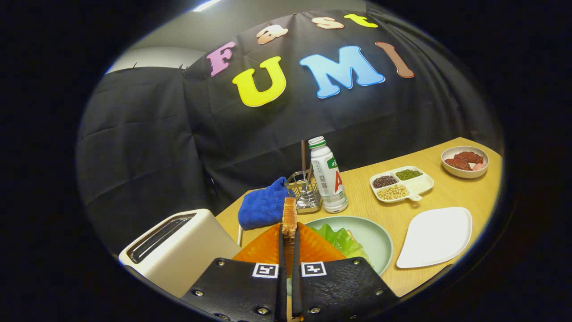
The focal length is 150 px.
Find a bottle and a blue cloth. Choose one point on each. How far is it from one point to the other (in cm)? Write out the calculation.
Bottle: pixel (328, 176), depth ~ 30.3 cm
Blue cloth: pixel (262, 208), depth ~ 36.3 cm
Difference in the image plane ~ 18.2 cm
Depth difference = 36.3 - 30.3 = 6.0 cm
Distance = sqrt(difference in the image plane**2 + depth difference**2) = sqrt(18.2**2 + 6.0**2) = 19.2 cm
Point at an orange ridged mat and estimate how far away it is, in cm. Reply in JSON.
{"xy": [263, 248], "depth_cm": 8.9}
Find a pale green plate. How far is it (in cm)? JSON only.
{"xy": [377, 237], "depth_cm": 17.7}
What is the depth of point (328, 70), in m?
0.51
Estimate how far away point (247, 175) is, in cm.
80.6
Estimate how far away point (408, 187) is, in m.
0.26
